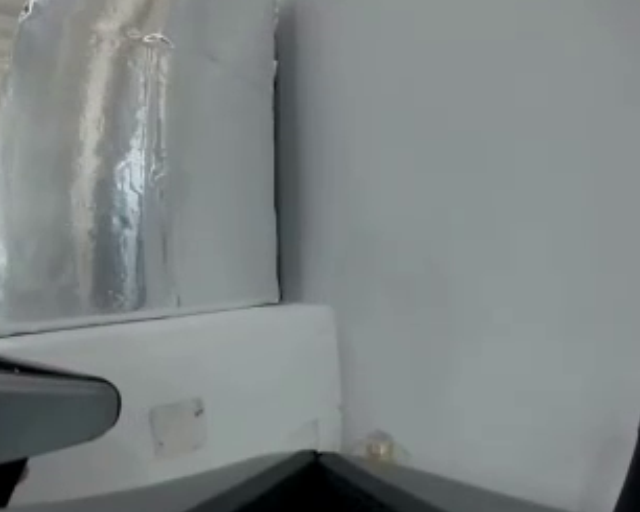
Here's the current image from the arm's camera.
From the camera, how far is the spot at <408, 159>?
a. 394 millimeters b. 805 millimeters c. 1648 millimeters
Answer: a.
How far off is the small bottle near <373, 448> from the spot at <122, 283>?
a. 123 millimeters b. 198 millimeters c. 511 millimeters d. 318 millimeters
Answer: d.
How much distance separates the camera from the small bottle near <373, 448>?
a. 139 millimeters b. 299 millimeters
Answer: b.
Tell me the distance from the viewpoint to the spot at <538, 475>.
a. 259 millimeters b. 375 millimeters
Answer: a.
So how far away from us is the spot at <26, 299> in this picture?
a. 362 millimeters b. 220 millimeters
Answer: b.
What depth would a depth sensor at the camera report for the spot at <241, 452>?
a. 1082 millimeters b. 708 millimeters c. 304 millimeters d. 464 millimeters
Answer: c.
Please determine how far apart the spot at <26, 299> and the spot at <408, 159> are.
a. 904 millimeters b. 216 millimeters c. 106 millimeters d. 442 millimeters
Answer: d.
